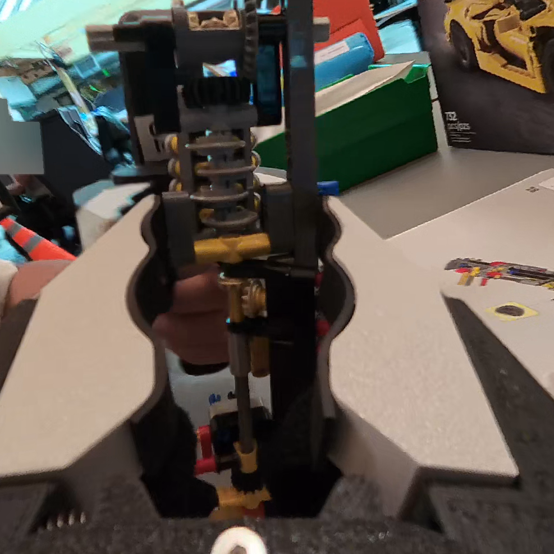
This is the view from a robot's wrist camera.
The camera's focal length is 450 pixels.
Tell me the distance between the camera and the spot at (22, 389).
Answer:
7.2 centimeters.
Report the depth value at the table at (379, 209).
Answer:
48.9 centimeters.
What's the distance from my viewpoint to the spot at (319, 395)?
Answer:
7.7 centimeters.
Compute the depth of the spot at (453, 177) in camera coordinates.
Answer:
48.4 centimeters.
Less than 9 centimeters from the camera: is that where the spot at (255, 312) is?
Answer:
No.
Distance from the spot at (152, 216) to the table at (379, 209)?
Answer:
40.0 centimeters.
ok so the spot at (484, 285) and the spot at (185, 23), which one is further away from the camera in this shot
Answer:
The spot at (484, 285).
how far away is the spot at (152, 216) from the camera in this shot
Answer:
11.9 centimeters.
